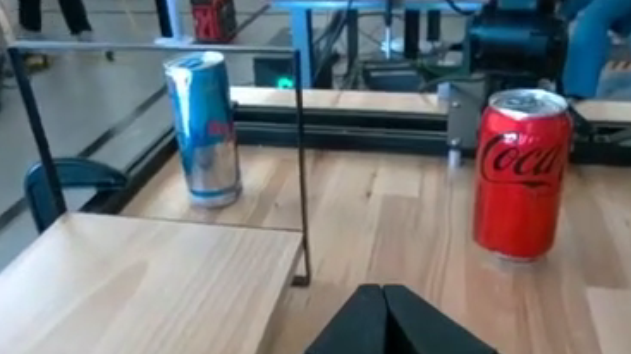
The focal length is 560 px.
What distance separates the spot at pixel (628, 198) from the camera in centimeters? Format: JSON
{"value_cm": 51.0}
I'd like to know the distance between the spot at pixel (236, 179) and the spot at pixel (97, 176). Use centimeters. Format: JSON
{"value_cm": 13.0}
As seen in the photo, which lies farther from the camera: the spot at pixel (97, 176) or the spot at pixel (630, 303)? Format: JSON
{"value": "spot at pixel (97, 176)"}
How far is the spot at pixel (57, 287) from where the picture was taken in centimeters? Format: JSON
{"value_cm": 36.5}
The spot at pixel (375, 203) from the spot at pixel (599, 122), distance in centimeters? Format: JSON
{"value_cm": 28.8}
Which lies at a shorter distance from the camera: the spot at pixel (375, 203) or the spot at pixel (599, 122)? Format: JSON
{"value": "spot at pixel (375, 203)"}
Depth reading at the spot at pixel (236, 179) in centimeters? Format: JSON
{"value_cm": 53.7}
